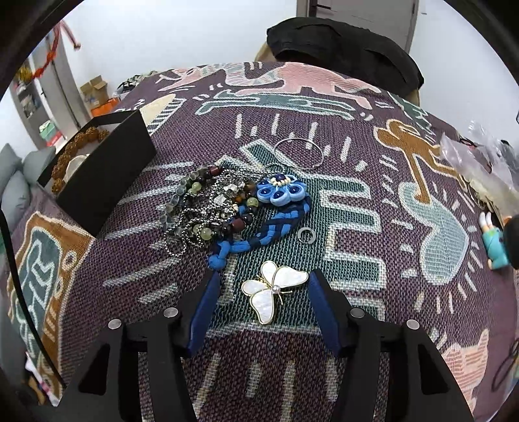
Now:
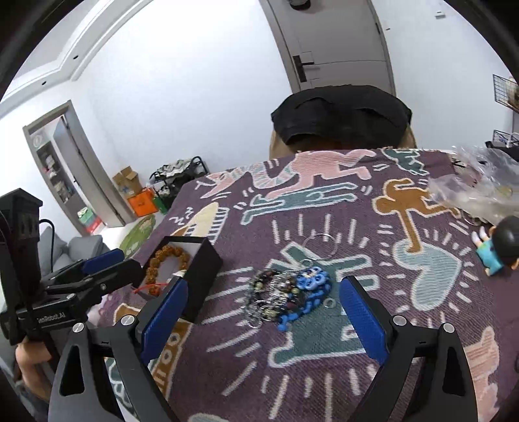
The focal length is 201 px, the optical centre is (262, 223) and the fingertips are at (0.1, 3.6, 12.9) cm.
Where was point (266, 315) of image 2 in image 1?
[195, 236]
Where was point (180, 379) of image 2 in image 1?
[69, 326]
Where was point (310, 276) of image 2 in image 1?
[280, 184]
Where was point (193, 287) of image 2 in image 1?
[99, 179]
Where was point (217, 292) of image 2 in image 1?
[136, 193]
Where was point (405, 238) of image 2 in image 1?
[412, 182]
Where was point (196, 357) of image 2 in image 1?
[89, 293]
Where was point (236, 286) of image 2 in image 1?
[163, 186]
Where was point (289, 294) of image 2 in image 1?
[241, 206]
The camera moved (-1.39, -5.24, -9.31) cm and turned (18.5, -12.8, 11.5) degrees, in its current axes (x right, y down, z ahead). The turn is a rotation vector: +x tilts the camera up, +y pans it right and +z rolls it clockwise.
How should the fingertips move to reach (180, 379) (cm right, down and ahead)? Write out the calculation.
Match in image 1: (69, 326)
Lens distortion: too large to triangulate
Estimated depth ≈ 17.8 cm
Right of the camera ≈ -10.4 cm
Down from the camera ≈ 19.7 cm
From the fingertips = (right, down, depth) - fingertips = (-10.4, 19.7, 17.8) - (0.1, 3.6, 12.9) = (-10.5, 16.1, 4.9) cm
If I closed now, would that point be between the fingertips? no
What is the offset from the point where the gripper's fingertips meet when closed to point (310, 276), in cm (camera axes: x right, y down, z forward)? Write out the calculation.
Match in image 1: (280, 184)
Lens distortion: too large to triangulate
Estimated depth ≈ 23.2 cm
Right of the camera ≈ 5.7 cm
Down from the camera ≈ 6.4 cm
From the fingertips = (right, down, depth) - fingertips = (5.7, 6.4, 23.2) - (0.1, 3.6, 12.9) = (5.6, 2.8, 10.3) cm
If I closed now, would that point be between the fingertips? no
